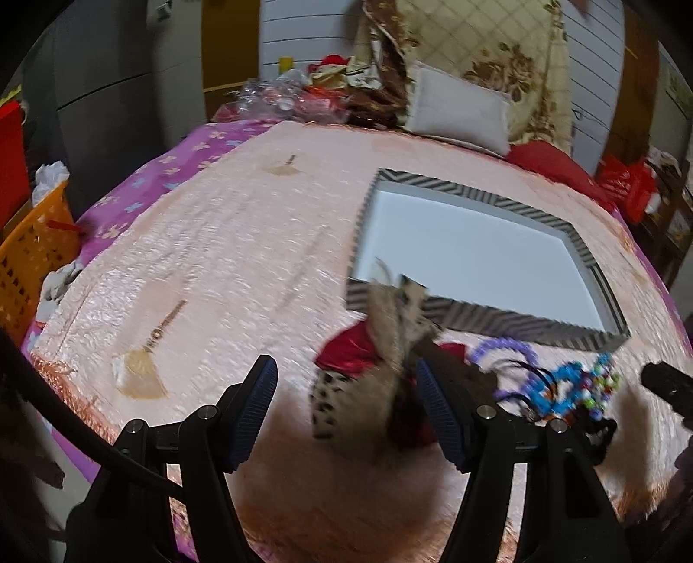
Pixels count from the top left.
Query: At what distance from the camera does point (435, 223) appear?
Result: Approximately 31.5 centimetres.
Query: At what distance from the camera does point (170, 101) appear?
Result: Approximately 98.7 centimetres.
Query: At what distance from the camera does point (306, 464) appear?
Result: Approximately 13.7 centimetres.
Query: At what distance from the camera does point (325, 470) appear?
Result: Approximately 13.5 centimetres.
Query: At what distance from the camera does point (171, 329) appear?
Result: Approximately 19.3 centimetres.
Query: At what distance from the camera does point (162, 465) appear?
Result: Approximately 5.5 centimetres.
